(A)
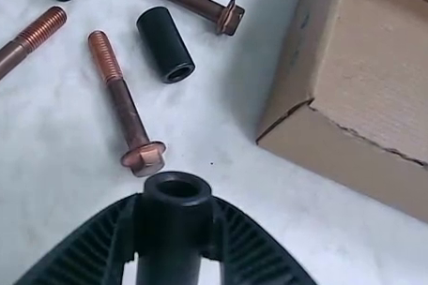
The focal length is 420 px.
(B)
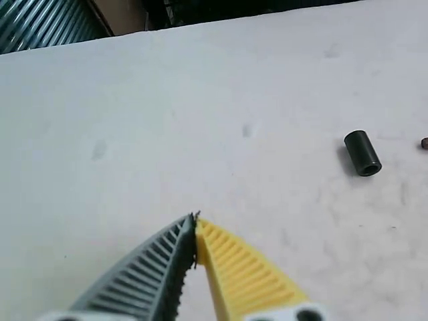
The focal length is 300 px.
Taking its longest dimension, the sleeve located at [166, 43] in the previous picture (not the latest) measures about 3.7 cm.
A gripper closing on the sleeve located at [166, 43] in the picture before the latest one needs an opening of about 1.6 cm.
